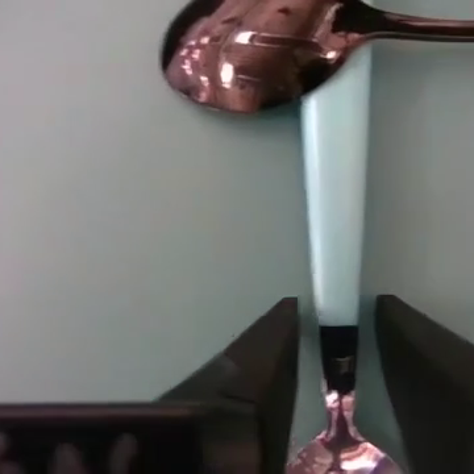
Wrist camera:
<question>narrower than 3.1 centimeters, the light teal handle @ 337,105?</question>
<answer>Yes</answer>
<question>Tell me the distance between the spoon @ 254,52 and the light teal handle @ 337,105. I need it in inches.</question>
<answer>0.9 inches</answer>
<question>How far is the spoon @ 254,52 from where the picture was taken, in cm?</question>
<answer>9.5 centimeters</answer>
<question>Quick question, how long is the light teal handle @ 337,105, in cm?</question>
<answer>5.6 centimeters</answer>
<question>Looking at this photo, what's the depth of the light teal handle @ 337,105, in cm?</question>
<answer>9.5 centimeters</answer>
